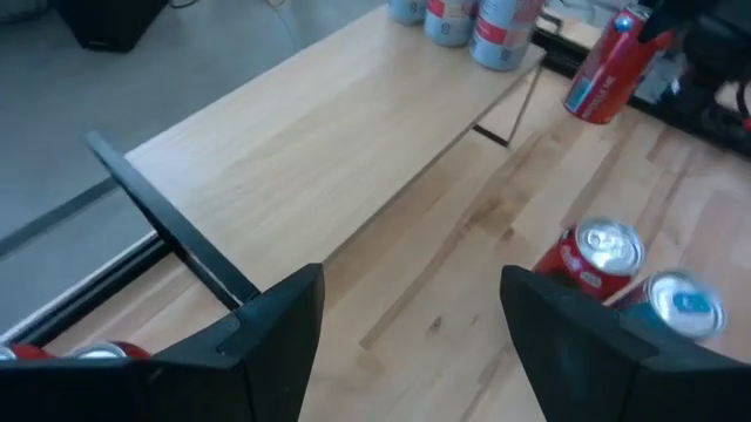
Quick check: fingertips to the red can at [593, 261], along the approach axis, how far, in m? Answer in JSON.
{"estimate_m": 0.172}

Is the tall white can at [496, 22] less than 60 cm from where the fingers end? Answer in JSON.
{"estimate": true}

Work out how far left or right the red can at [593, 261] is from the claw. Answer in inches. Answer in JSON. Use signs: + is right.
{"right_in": 6.2}

